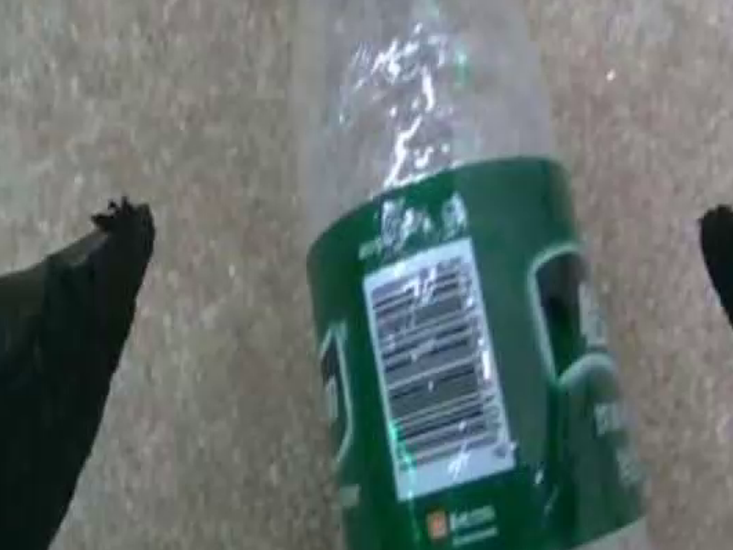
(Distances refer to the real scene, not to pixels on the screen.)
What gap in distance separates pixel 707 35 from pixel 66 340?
168mm

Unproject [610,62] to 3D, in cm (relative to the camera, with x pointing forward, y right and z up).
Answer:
(17.9, 6.6, 4.3)

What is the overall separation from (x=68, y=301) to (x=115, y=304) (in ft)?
0.05

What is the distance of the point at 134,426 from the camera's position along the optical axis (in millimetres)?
171

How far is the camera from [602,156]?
0.579 ft

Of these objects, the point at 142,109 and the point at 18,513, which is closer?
the point at 18,513

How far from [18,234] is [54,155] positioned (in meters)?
0.02

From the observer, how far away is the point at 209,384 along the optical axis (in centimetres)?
17.2

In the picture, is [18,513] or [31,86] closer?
[18,513]

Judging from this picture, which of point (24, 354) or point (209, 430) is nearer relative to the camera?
point (24, 354)

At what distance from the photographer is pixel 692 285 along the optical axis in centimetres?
17.3

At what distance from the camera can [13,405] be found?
0.278 feet

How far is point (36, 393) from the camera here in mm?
90

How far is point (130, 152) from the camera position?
0.590 ft

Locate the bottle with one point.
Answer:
(456, 328)

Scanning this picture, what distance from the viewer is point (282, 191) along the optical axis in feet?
0.58

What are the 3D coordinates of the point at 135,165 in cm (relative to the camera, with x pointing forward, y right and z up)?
(17.9, -6.1, 2.2)
